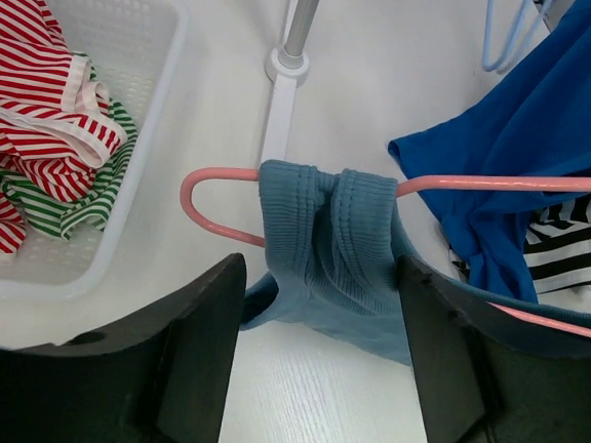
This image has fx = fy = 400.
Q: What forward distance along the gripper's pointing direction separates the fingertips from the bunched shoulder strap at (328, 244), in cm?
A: 0.7cm from the fingertips.
